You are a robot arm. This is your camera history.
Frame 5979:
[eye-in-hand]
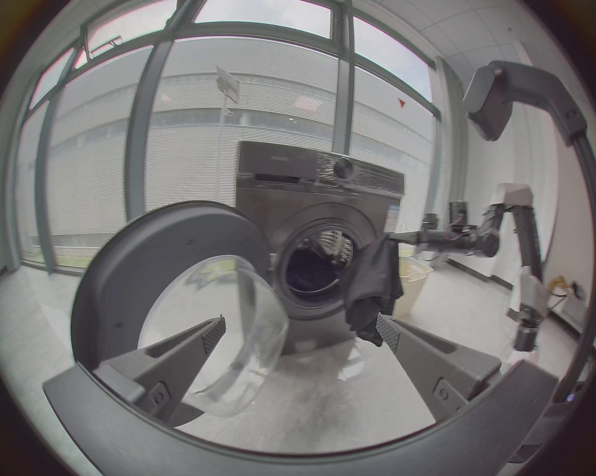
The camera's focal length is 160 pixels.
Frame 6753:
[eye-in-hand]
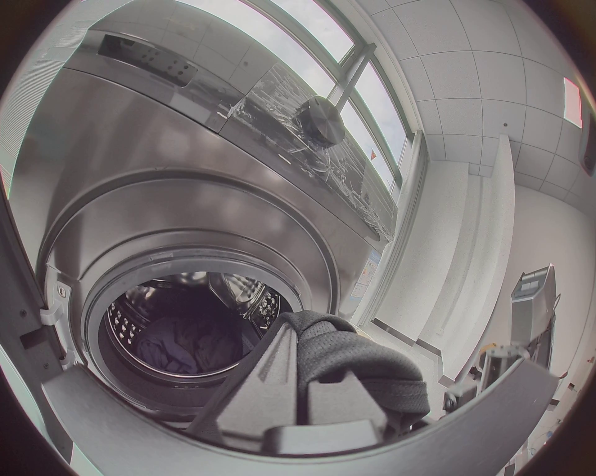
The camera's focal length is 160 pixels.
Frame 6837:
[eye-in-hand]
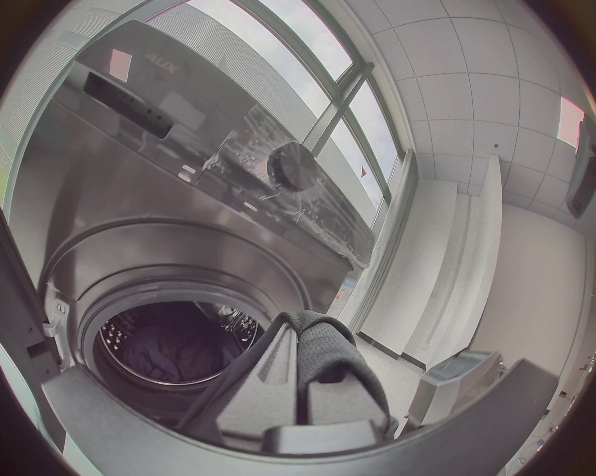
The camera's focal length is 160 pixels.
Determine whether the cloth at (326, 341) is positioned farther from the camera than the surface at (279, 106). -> Nope.
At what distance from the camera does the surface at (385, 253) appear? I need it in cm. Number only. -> 170.8
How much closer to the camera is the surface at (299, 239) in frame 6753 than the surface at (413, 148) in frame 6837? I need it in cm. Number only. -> 146.7
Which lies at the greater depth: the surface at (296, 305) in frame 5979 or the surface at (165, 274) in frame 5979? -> surface at (296, 305) in frame 5979
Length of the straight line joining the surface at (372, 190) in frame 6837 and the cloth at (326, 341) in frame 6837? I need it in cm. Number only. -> 189.7
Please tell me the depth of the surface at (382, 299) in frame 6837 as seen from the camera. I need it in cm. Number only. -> 184.8
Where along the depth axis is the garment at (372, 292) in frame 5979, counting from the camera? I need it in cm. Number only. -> 35.3
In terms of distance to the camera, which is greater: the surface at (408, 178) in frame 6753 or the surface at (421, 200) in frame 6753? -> surface at (421, 200) in frame 6753
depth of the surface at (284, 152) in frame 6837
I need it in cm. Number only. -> 16.6
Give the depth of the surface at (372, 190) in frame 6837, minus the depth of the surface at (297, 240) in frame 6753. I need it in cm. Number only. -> 147.5
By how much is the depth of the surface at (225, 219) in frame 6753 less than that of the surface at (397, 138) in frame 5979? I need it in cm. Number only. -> 112.1
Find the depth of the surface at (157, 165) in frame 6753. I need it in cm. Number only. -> 9.6
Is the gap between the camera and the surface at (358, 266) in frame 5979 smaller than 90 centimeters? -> Yep.
